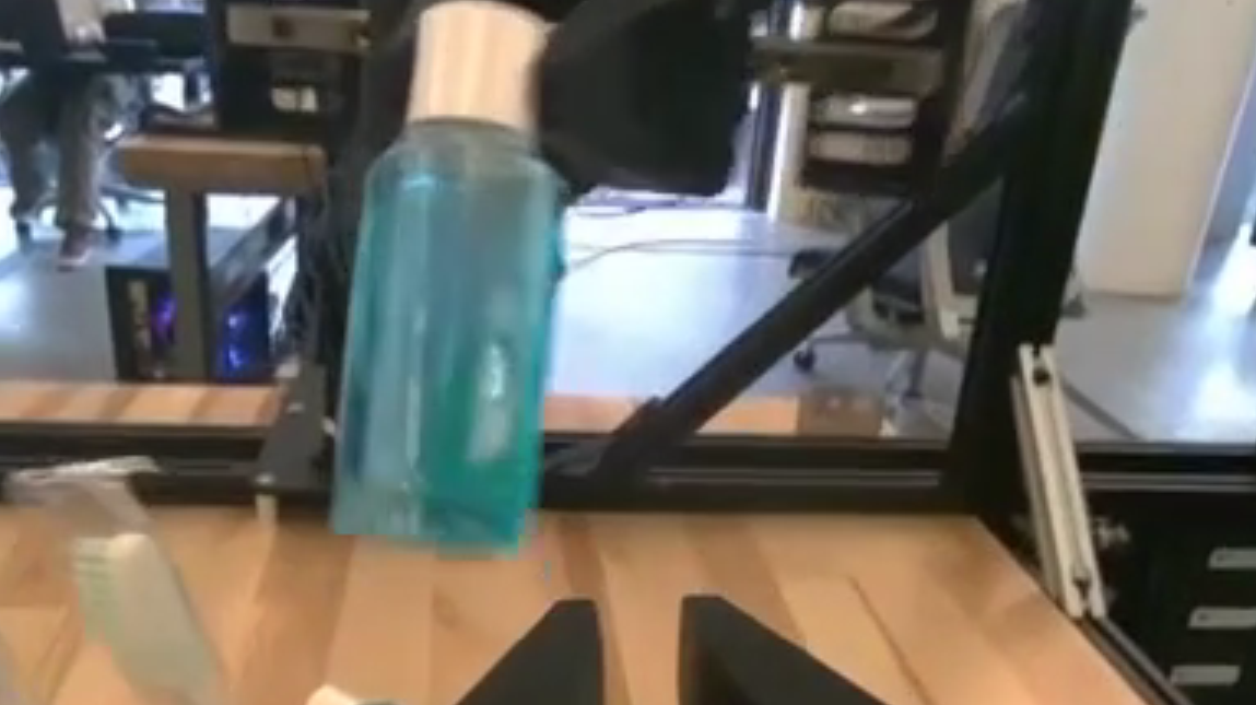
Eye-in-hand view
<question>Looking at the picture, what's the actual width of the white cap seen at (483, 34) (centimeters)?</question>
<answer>Approximately 2.0 cm</answer>
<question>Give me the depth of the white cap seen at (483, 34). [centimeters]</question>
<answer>Approximately 17.7 cm</answer>
